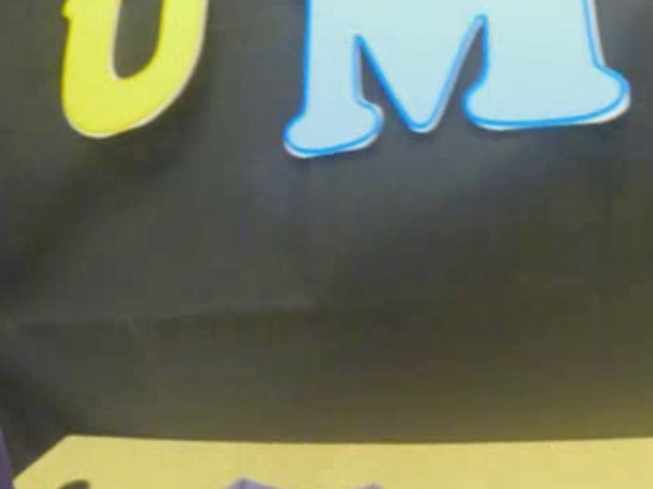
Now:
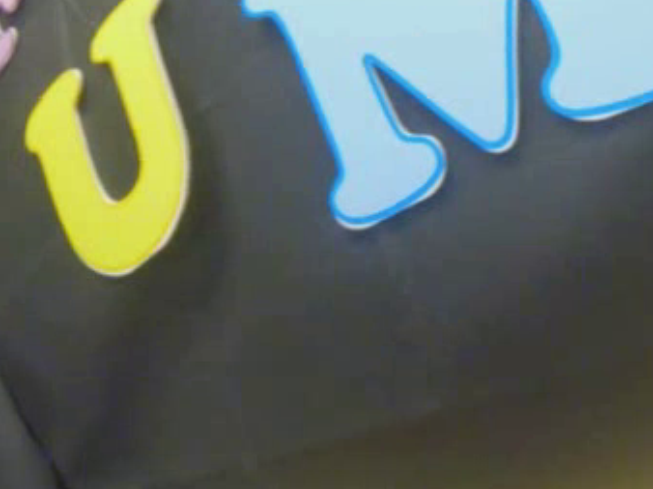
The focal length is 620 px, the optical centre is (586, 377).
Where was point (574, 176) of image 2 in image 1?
[464, 164]
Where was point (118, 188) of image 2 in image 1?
[126, 69]
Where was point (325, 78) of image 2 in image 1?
[321, 41]
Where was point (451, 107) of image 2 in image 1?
[399, 91]
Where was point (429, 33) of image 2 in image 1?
[406, 34]
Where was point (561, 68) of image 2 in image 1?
[483, 87]
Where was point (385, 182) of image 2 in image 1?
[331, 129]
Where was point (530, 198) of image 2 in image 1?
[428, 171]
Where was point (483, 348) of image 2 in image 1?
[351, 274]
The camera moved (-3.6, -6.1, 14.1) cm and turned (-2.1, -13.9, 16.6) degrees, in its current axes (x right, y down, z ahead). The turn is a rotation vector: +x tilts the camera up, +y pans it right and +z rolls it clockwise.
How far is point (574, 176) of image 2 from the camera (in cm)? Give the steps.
In image 1: (464, 164)
Lens distortion: too large to triangulate
Depth by eye ≈ 39.4 cm
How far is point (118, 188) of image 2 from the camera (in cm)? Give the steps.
In image 1: (126, 69)
Lens distortion: too large to triangulate
Depth by eye ≈ 47.7 cm
